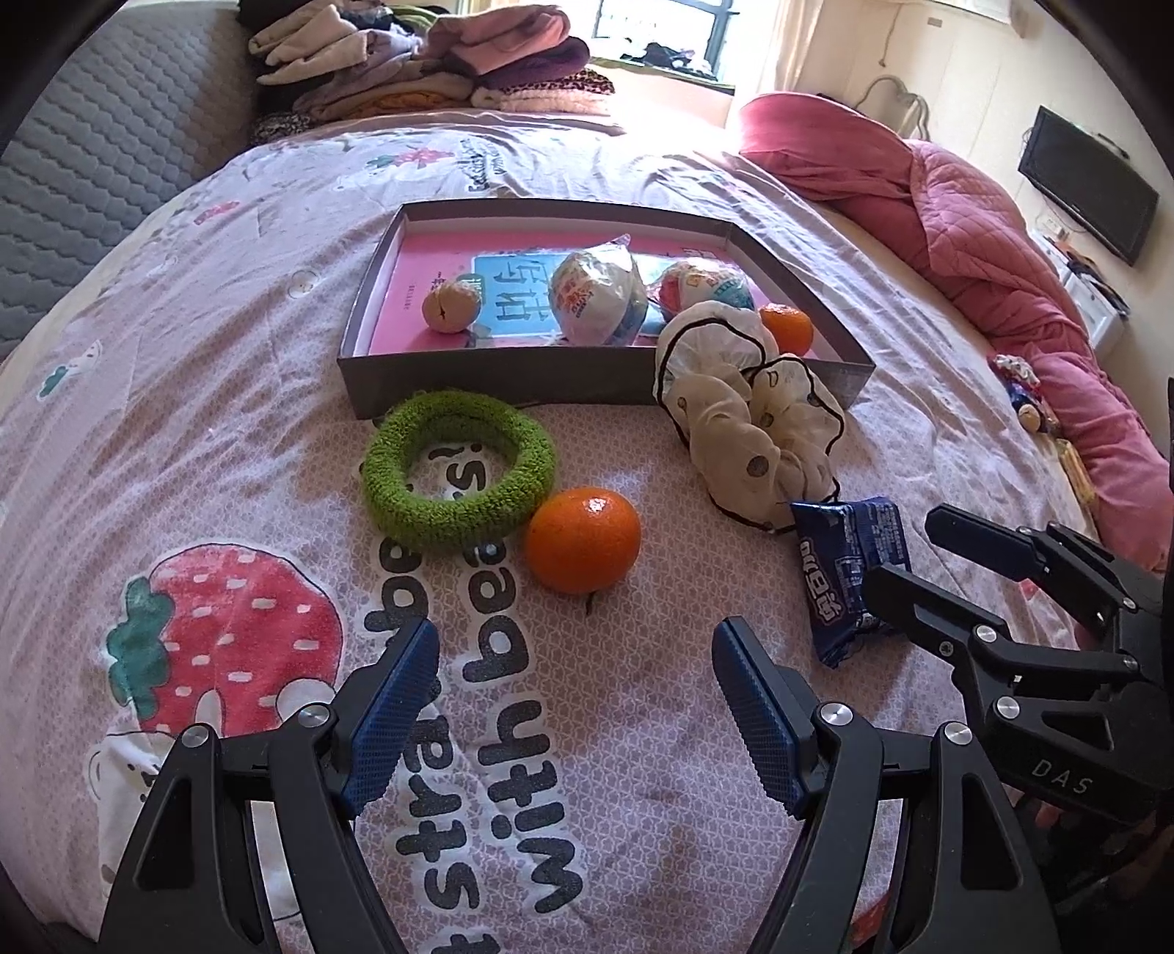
- If a sensor reports each object's distance from the lens in meters, which reading would be higher, the loose orange at x=584, y=540 or the walnut?
[a] the walnut
[b] the loose orange
- [a] the walnut
- In a camera frame with z pointing forward, is the z-offset from the loose orange at x=584, y=540 to the walnut positive or negative?
[a] positive
[b] negative
- [a] positive
- Scanning upward from the bottom edge of the image, which of the loose orange at x=584, y=540 or the walnut do you hit last?
[a] the loose orange
[b] the walnut
- [b] the walnut
